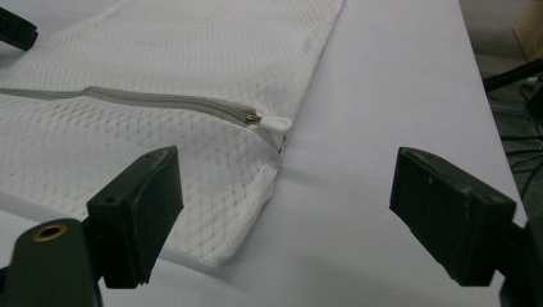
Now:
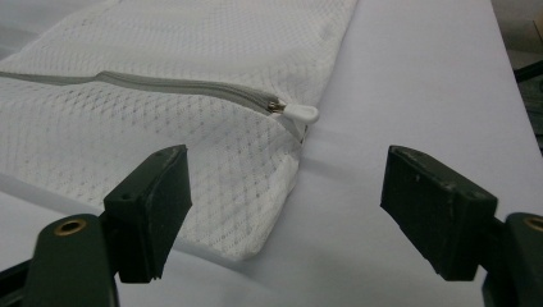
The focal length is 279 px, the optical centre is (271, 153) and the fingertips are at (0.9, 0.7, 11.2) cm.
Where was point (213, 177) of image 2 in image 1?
[193, 186]
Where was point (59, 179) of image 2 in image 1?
[43, 191]
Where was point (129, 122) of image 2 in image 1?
[113, 135]
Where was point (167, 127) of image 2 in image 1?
[148, 139]
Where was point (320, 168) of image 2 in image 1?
[299, 176]
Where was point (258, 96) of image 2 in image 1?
[235, 109]
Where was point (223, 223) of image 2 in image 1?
[201, 230]
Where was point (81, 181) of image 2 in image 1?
[65, 192]
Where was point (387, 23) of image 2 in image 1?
[365, 36]
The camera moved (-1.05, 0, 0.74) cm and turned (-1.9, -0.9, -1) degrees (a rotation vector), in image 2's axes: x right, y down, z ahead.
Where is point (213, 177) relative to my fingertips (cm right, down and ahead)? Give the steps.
Match in image 1: (193, 186)
Lens distortion: small
Without the rotation = (193, 186) rotated by (1.9, 0.9, 1) degrees = (197, 175)
Parallax in x = 197 − 213 = -16 px
Pixels from centre = 197 − 271 = -74 px
Depth = (focal length × move right − pixels from centre × move ahead) / parallax = (279 × (-1.05) − (-74) × 0.74) / (-16) = (-292.95 − (-54.76)) / (-16) = -238.19 / (-16) = 14.9 cm
Right of the camera = (x − centre x) × depth / focal length = (213 − 271) × 14.9 / 279 = -3.1 cm
Down from the camera = (y − centre y) × depth / focal length = (177 − 153) × 14.9 / 279 = 1.3 cm
Offset = (right, down, depth) − fingertips = (-3.1, 1.3, 14.9) − (0.9, 0.7, 11.2) = (-4.0, 0.6, 3.7) cm
Would closing now pinch that exact spot? no
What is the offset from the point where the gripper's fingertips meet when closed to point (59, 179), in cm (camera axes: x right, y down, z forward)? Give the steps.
Match in image 1: (43, 191)
Lens distortion: small
Without the rotation = (43, 191) rotated by (1.9, 0.9, 1) degrees = (51, 177)
Parallax in x = 51 − 59 = -8 px, too small to triangulate
Depth by eye ≈ 16.1 cm
Right of the camera = (x − centre x) × depth / focal length = (59 − 271) × 16.1 / 279 = -12.2 cm
Down from the camera = (y − centre y) × depth / focal length = (179 − 153) × 16.1 / 279 = 1.5 cm
Offset = (right, down, depth) − fingertips = (-12.2, 1.5, 16.1) − (0.9, 0.7, 11.2) = (-13.1, 0.8, 4.9) cm
Would closing now pinch that exact spot? no
